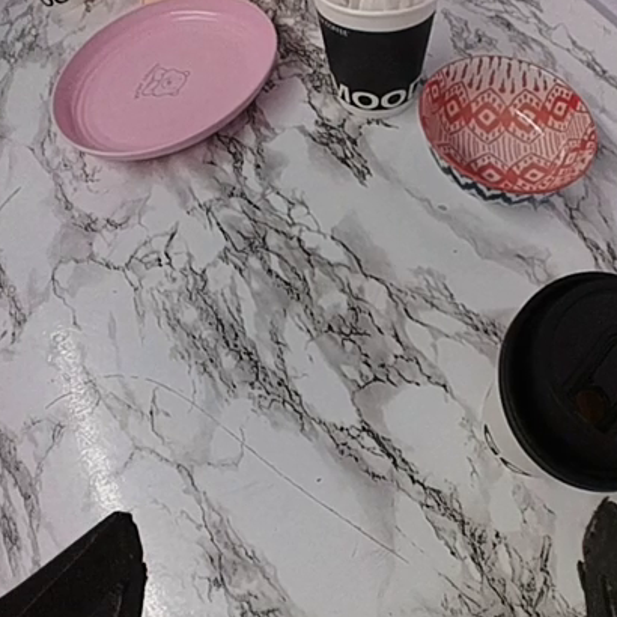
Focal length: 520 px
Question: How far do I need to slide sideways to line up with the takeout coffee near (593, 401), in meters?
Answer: 0.083 m right.

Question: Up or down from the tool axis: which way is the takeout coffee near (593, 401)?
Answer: Down.

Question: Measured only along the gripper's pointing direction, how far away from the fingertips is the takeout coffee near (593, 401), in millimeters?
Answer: Around 72 mm.

